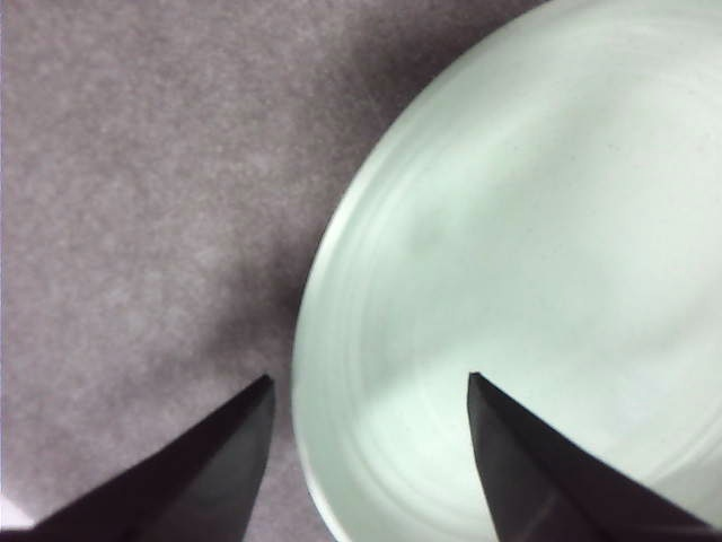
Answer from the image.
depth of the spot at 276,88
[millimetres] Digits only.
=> 127
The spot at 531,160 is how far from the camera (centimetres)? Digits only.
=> 15
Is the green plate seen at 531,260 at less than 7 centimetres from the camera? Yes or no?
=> No
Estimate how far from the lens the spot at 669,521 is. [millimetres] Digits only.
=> 68
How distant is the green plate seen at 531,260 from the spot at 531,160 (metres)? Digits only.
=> 0.03
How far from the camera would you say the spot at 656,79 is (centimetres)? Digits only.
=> 14
